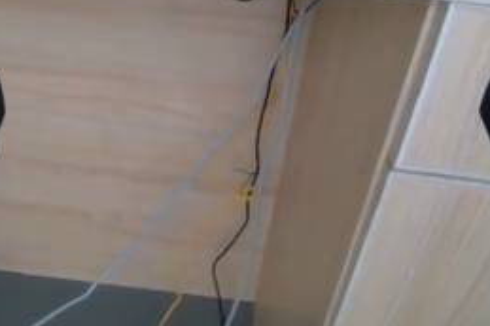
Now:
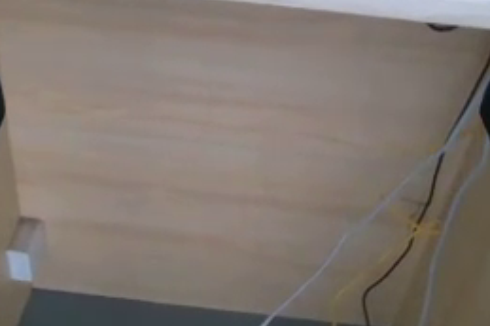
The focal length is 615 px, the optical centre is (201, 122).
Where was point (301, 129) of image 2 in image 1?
[127, 98]
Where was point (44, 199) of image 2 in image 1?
out of view
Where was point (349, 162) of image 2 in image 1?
[178, 131]
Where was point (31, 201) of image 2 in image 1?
out of view
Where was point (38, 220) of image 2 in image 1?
out of view
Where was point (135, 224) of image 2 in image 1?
out of view
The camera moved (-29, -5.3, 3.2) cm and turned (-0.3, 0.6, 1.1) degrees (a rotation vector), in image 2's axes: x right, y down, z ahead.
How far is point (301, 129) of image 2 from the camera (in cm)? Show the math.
In image 1: (127, 98)
Lens distortion: small
Corrected for the turn = (127, 98) rotated by (0.3, -0.6, -1.1) degrees = (120, 96)
Disparity in x = 120 − 301 = -181 px
Pixels from centre = 120 − 201 = -81 px
Depth = (focal length × move right − pixels from centre × move ahead) ÷ disparity = (615 × (-29) − (-81) × 3.2) ÷ (-181) = (-17835 − (-259.2)) ÷ (-181) = -17575.8 ÷ (-181) = 97.1 cm
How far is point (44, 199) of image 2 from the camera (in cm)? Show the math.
In image 1: out of view, so can't triangulate
Depth by eye ≈ 112.4 cm
